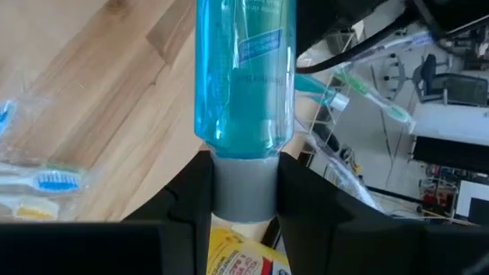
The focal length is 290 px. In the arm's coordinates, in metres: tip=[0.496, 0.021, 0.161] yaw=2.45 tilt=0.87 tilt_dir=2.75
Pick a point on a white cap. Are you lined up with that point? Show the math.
White cap: at (246, 176)
Spot straight below the gripper: (62, 117)
Offset right in the picture ≈ -0.015 m (as if seen from straight overhead; perspective puts the point's pixel right of the landing spot)
Offset up in the picture ≈ 0.002 m
Picture right, in the arm's axes = (cos(yaw), sin(yaw)) = (cos(2.45), sin(2.45)) = (-0.770, 0.638)
Picture up, in the arm's axes = (-sin(yaw), cos(yaw)) = (-0.638, -0.770)
Move = offset right × picture right + offset up × picture up = -0.015 × (-0.770, 0.638) + 0.002 × (-0.638, -0.770) = (0.010, -0.011) m
Target = tip + move = (0.496, 0.021) + (0.010, -0.011) = (0.506, 0.010) m
Distance to move = √(0.010² + (-0.011)²) = 0.015 m
Lined up (within 0.02 m)? 0.015 < 0.02, so yes
